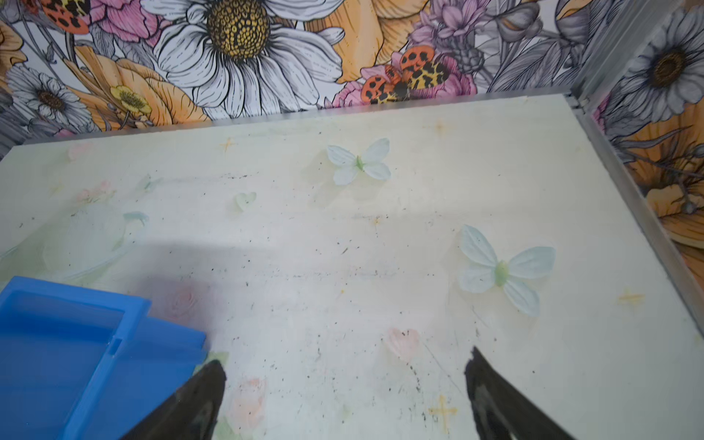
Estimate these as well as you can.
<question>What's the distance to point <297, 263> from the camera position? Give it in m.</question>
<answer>0.326 m</answer>
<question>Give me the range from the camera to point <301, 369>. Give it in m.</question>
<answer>0.268 m</answer>
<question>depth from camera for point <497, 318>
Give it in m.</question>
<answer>0.266 m</answer>
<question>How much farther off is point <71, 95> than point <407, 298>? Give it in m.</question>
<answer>0.200 m</answer>
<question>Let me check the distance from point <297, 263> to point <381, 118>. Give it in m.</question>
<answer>0.278 m</answer>
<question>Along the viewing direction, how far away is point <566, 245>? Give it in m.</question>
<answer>0.292 m</answer>
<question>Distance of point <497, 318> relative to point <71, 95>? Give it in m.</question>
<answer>0.815 m</answer>
